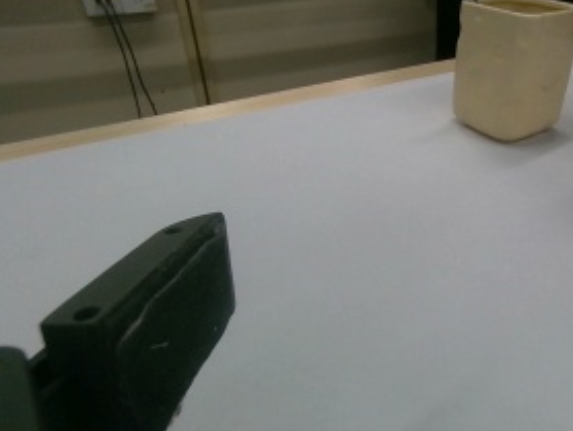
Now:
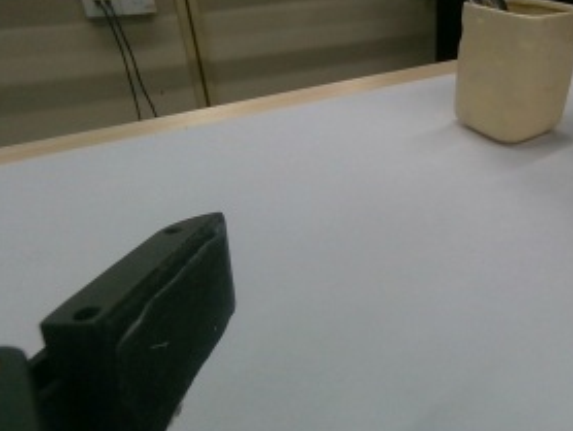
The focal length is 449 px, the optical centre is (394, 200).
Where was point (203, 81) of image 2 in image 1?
[203, 79]
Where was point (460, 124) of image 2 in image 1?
[459, 123]
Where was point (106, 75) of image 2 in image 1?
[106, 73]
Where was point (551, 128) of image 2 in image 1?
[549, 127]
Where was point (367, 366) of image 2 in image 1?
[362, 361]
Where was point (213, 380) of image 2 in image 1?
[208, 375]
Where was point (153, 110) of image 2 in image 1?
[153, 108]
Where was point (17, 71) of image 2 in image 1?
[18, 69]
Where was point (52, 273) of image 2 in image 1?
[50, 269]
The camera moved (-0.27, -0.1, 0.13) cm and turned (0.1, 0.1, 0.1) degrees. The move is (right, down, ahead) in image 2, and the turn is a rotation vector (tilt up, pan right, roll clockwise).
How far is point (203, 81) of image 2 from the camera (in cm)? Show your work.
In image 1: (203, 79)
Lens distortion: small
With the camera's turn undone = (203, 79) rotated by (-0.1, -0.1, -0.1) degrees = (202, 80)
Disparity in x = 202 - 203 = -1 px, too small to triangulate
Estimated depth ≈ 144.3 cm
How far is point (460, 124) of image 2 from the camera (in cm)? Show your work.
In image 1: (459, 123)
Lens distortion: small
With the camera's turn undone = (459, 123) rotated by (-0.1, -0.1, -0.1) degrees = (458, 124)
Disparity in x = 458 - 460 = -2 px, too small to triangulate
Estimated depth ≈ 42.7 cm
